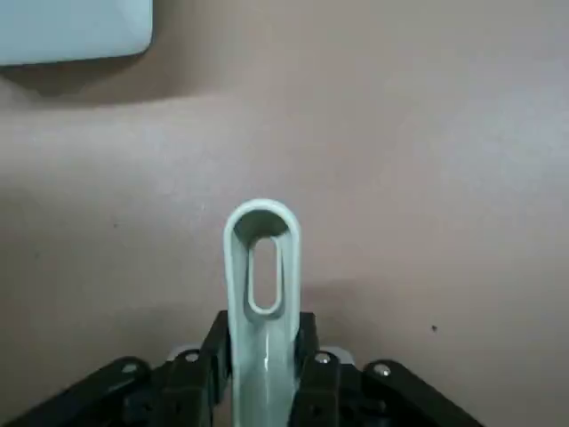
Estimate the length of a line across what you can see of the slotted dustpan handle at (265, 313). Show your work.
Actual size ≈ 2.8 cm
Opposite edges: (228, 313), (299, 313)
Size in the image = 299 - 228 = 71 px
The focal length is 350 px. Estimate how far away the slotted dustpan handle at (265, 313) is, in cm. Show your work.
Distance from the camera = focal length * actual size / size in the image = 350 * 2.8 / 71 = 13.8 cm
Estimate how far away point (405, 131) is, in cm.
25.4
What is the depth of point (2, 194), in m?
0.25
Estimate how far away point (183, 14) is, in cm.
27.6
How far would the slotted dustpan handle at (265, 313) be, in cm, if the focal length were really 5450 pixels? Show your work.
Distance from the camera = focal length * actual size / size in the image = 5450 * 2.8 / 71 = 214.9 cm
